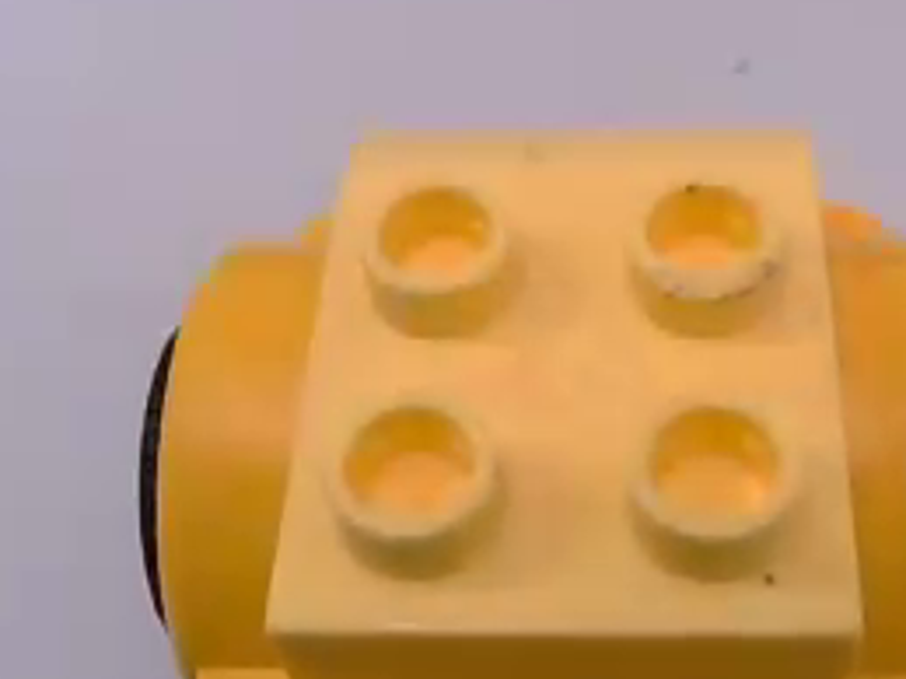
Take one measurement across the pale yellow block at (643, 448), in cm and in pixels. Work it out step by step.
Real size ≈ 3.1 cm
Opposite edges: (295, 448), (844, 448)
Size in the image = 844 - 295 = 549 px
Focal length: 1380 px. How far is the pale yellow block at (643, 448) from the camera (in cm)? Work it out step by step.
Distance = focal length × real size / size in the image = 1380 × 3.1 / 549 = 7.8 cm
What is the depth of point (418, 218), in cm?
8.7
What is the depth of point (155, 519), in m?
0.09
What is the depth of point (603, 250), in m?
0.09
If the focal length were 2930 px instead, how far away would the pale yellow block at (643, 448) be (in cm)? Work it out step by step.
Distance = focal length × real size / size in the image = 2930 × 3.1 / 549 = 16.5 cm
